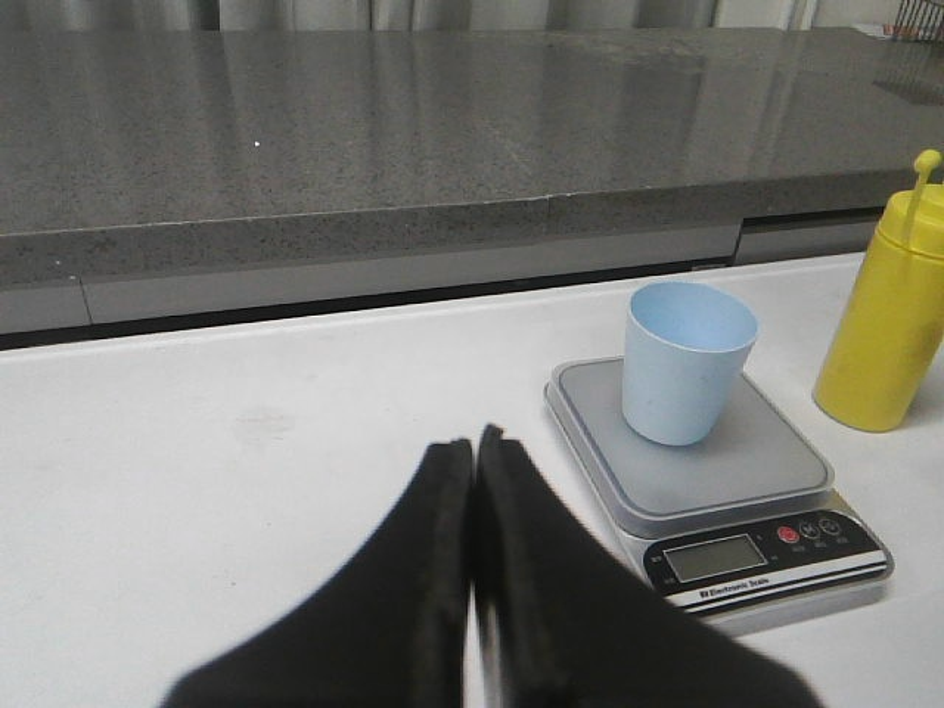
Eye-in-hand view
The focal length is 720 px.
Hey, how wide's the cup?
6.6 cm

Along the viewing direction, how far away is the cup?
45.6 cm

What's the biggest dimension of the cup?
9.9 cm

